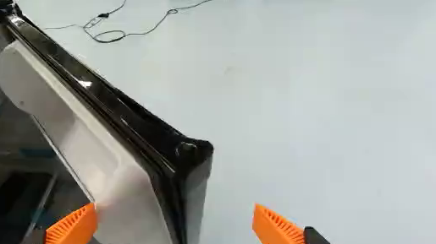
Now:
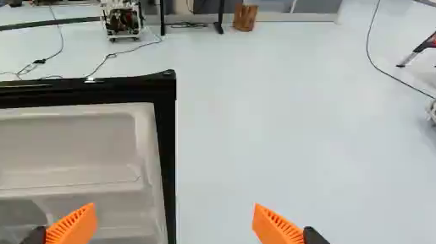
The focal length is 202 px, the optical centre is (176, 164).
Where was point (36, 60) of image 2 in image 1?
[101, 14]
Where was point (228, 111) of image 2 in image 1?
[294, 80]
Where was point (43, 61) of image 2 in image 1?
[107, 15]
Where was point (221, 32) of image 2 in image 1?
out of view
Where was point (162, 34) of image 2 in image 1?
out of view
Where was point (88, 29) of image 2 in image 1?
out of view
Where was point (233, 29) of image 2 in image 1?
out of view
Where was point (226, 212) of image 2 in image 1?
[276, 182]
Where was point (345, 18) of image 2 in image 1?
out of view
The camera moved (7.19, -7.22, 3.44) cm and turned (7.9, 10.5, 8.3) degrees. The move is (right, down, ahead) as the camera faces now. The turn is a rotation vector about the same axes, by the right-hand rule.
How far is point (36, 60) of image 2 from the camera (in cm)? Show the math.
Match in image 1: (101, 14)
Lens distortion: small
With the camera's turn undone = (101, 14) rotated by (-7.9, -10.5, -8.3) degrees = (44, 56)
Shift in x = 44 - 36 = 8 px, too small to triangulate
Depth by eye ≈ 241.8 cm
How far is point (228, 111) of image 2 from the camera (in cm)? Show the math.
Match in image 1: (294, 80)
Lens distortion: small
With the camera's turn undone = (294, 80) rotated by (-7.9, -10.5, -8.3) degrees = (235, 105)
Shift in x = 235 - 228 = 7 px, too small to triangulate
Depth by eye ≈ 165.7 cm
